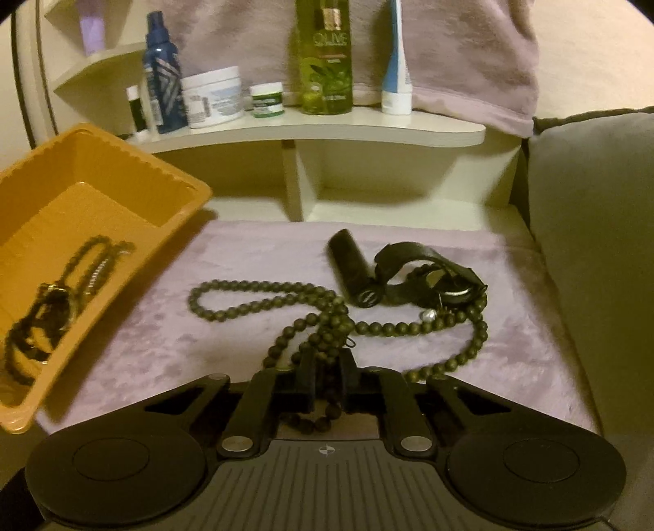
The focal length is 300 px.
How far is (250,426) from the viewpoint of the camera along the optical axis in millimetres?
61

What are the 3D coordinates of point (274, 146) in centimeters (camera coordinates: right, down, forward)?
(-5.6, -15.1, 32.0)

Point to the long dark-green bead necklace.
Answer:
(262,296)

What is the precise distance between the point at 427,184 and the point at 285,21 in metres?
0.23

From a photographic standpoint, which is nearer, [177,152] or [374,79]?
[374,79]

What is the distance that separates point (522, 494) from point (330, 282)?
7.50 inches

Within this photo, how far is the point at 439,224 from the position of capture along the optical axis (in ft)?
0.94

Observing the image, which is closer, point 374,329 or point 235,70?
point 374,329

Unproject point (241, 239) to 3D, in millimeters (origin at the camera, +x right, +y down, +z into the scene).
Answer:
(-75, -36, 268)

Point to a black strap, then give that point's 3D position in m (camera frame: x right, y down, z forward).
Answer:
(405, 253), at (0.049, -0.016, 0.181)

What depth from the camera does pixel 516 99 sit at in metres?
0.21

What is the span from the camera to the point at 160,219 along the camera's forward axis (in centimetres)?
28.4

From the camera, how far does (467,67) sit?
0.695 feet

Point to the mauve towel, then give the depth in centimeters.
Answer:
(164,327), 19.5 centimeters

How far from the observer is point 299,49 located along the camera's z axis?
211mm

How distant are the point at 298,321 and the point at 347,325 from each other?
0.104 feet

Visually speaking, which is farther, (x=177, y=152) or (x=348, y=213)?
(x=177, y=152)

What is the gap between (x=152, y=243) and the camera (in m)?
0.21

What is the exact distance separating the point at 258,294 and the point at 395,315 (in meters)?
0.10

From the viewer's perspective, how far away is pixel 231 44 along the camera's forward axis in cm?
24.1
